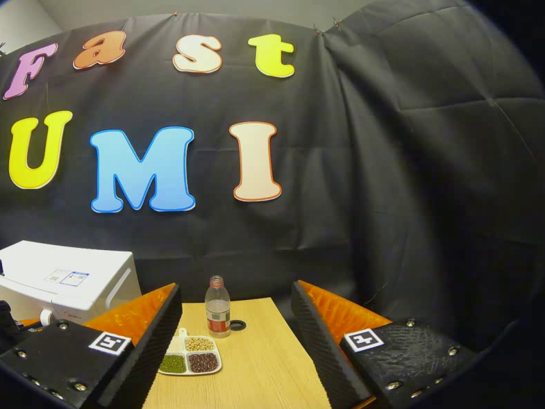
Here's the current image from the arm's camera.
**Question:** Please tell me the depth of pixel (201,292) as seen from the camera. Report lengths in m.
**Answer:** Pixel (201,292) sits about 0.693 m away.

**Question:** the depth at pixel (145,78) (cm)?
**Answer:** Its depth is about 55.3 cm.

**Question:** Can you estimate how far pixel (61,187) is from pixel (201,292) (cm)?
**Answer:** My estimate is 63.9 cm.

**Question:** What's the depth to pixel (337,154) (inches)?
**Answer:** About 30.2 in.

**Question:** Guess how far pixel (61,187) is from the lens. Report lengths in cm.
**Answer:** Estimated at 47.6 cm.

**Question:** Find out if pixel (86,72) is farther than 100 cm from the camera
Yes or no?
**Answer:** no

